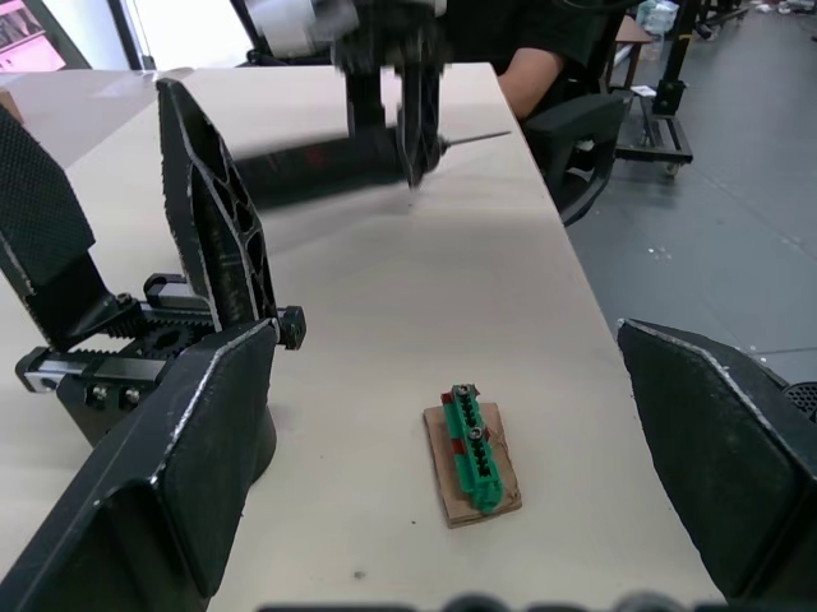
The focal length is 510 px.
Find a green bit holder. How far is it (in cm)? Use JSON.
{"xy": [480, 481], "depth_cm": 16.7}
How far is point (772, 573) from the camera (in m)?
0.062
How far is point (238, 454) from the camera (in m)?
0.079
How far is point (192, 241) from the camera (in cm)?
12.5
